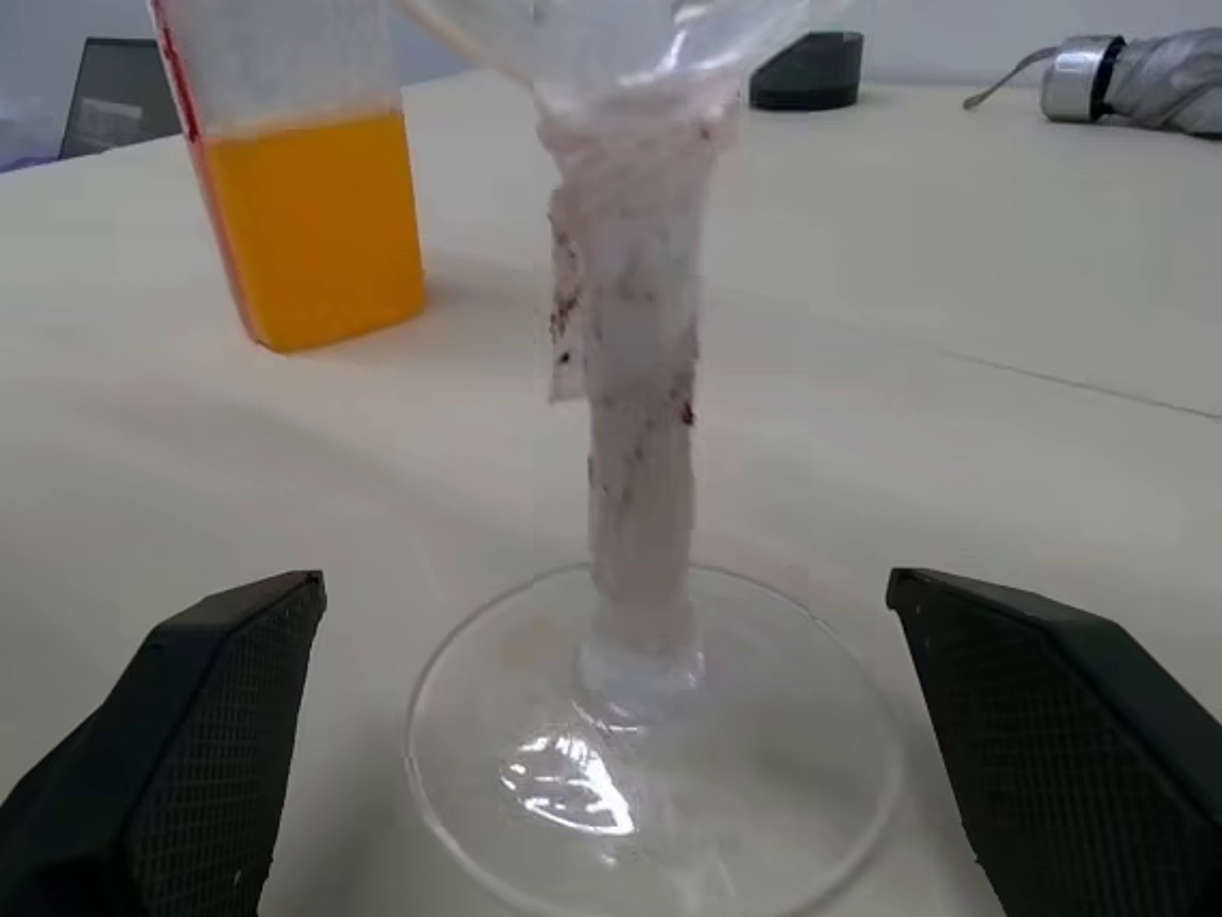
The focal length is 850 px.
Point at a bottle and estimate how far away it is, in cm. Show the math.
Pixel: (287, 87)
Endpoints: (200, 180), (405, 141)
Apparent size = sqrt((405 - 200)^2 + (180 - 141)^2) = 209 px
Real size: about 5.7 cm
Depth = focal length * real size / apparent size = 850 * 5.7 / 209 = 23.2 cm
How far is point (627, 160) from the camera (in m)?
0.065
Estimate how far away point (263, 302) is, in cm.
24.4
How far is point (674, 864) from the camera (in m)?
0.101
